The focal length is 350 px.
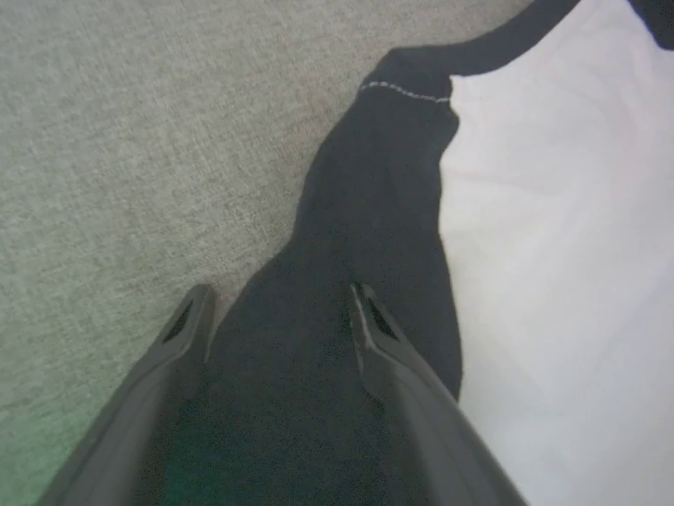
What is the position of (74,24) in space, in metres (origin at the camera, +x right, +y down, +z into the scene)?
(-0.083, -0.074, 0.097)

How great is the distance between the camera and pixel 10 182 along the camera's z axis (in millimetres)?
81

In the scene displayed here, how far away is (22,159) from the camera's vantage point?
83 mm

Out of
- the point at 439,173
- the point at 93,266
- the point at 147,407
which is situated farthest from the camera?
the point at 439,173

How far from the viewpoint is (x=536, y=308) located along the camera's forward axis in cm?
12.4

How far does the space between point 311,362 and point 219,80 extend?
0.092m

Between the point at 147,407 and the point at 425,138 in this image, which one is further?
the point at 425,138

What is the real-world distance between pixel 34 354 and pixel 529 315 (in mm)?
145

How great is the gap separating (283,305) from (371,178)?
4.9cm

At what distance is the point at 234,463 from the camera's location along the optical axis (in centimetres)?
8.4

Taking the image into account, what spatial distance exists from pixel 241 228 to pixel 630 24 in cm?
20.7

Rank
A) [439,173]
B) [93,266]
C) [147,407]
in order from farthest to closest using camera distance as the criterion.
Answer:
[439,173] > [93,266] > [147,407]

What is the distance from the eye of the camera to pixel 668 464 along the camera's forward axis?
142mm

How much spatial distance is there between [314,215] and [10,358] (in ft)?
0.285

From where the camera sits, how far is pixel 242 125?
10.6 centimetres

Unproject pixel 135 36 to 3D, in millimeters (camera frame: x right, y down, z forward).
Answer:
(-65, -70, 102)

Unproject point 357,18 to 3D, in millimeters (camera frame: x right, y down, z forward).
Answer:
(8, -90, 131)

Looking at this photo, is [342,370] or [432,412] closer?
[432,412]

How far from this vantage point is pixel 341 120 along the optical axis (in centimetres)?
11.4

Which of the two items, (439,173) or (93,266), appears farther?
(439,173)

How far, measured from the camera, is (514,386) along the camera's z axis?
0.117 meters

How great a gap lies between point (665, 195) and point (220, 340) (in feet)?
0.612

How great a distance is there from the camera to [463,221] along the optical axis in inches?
4.72
